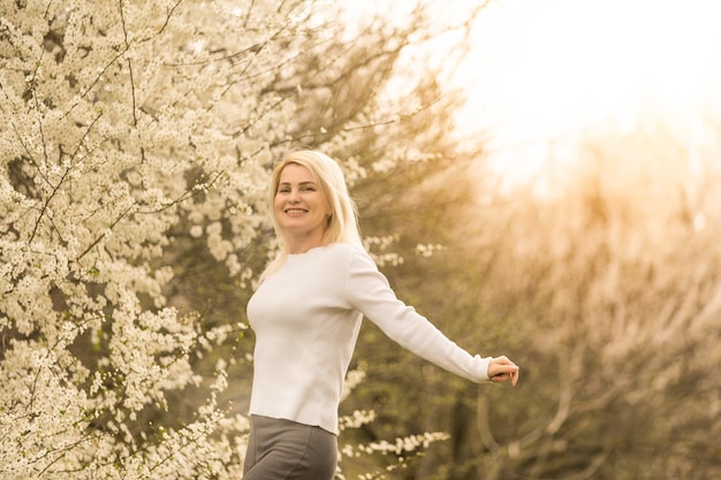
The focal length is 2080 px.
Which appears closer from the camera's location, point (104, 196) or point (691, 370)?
point (104, 196)

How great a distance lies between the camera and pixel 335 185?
573cm

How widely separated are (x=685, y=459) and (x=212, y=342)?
11.0 m

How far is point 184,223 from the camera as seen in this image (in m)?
13.7

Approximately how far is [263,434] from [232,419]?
6.43m

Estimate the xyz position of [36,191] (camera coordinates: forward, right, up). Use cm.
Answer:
(1137, -177, 26)

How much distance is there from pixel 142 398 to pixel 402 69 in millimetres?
5425

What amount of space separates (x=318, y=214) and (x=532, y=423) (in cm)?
1857

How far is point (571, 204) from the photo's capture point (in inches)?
860

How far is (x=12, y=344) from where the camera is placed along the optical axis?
1123 centimetres

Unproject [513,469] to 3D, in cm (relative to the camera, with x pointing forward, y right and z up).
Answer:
(2498, 183, -276)

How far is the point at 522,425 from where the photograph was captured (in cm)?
2459

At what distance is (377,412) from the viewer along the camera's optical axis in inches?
821

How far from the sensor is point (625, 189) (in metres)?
21.9

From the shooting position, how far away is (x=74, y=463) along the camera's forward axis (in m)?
9.95

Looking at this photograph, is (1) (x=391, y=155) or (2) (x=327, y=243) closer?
(2) (x=327, y=243)

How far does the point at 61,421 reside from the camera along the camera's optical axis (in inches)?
330

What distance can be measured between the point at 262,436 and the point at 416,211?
11295 mm

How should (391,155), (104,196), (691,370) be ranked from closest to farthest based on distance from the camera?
(104,196) → (391,155) → (691,370)

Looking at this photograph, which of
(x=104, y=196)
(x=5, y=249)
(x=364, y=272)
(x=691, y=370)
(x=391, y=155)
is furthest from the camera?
(x=691, y=370)

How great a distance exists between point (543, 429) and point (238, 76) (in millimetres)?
13086

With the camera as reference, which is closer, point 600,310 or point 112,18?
point 112,18

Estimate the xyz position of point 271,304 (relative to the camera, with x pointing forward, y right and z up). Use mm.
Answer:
(5449, -234, -169)
